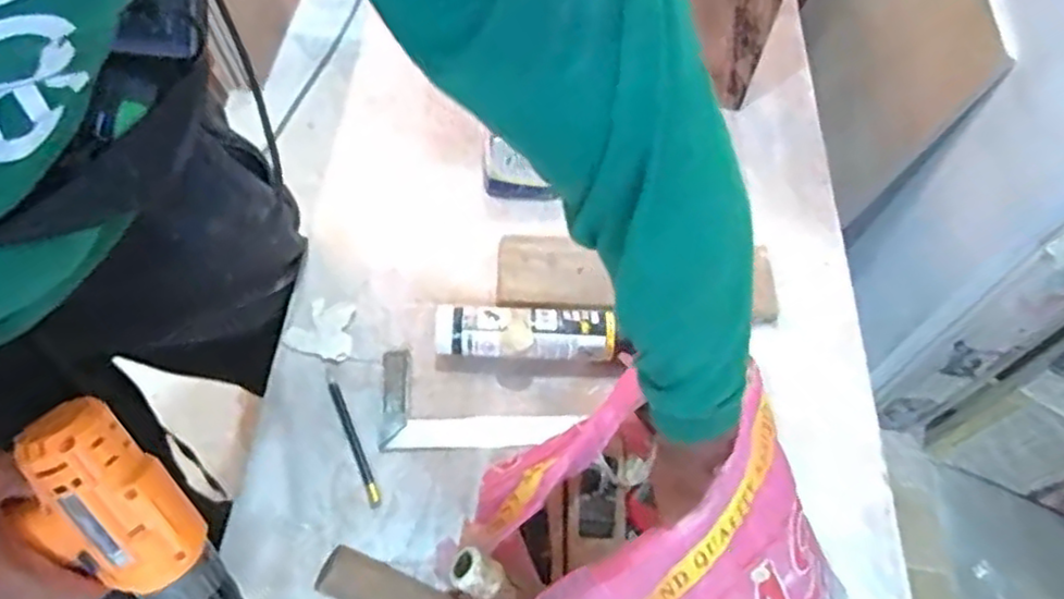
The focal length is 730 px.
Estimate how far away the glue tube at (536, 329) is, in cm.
74.9
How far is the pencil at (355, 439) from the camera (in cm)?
70.3
